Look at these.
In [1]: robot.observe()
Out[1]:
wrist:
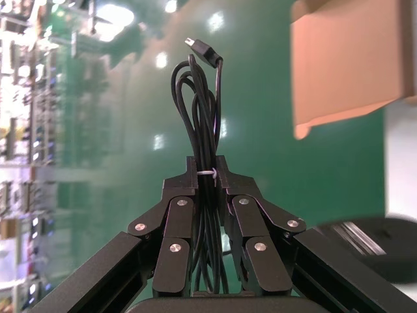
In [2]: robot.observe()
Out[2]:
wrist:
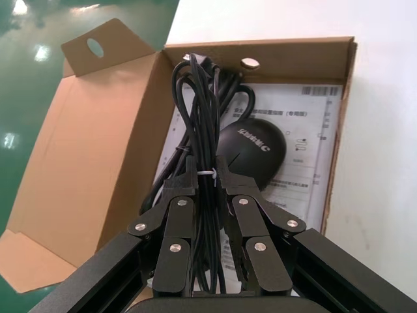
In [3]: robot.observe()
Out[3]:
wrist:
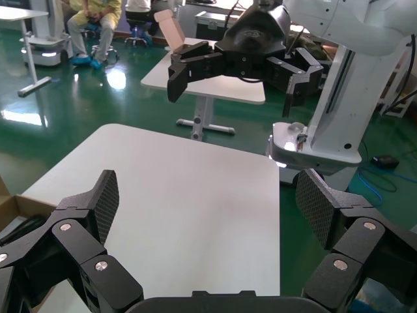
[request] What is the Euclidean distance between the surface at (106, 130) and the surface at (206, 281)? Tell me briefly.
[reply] Roughly 0.61 m.
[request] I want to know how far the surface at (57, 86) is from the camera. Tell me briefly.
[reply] 3.12 m or so.
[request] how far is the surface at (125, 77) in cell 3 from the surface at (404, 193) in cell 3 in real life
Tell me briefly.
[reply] Roughly 3.19 m.
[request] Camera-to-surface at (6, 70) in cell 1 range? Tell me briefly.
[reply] Approximately 3.91 m.
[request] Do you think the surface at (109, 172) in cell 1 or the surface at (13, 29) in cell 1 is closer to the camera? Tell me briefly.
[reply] The surface at (109, 172) in cell 1.
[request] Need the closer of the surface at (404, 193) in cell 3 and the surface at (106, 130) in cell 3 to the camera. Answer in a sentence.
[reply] The closer one is the surface at (106, 130) in cell 3.
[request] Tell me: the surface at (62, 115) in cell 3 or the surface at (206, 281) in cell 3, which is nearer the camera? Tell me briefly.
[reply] The surface at (206, 281) in cell 3, it seems.
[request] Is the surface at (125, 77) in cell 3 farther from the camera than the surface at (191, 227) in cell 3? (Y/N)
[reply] Y
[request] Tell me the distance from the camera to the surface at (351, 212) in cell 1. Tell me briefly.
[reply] 0.54 m.
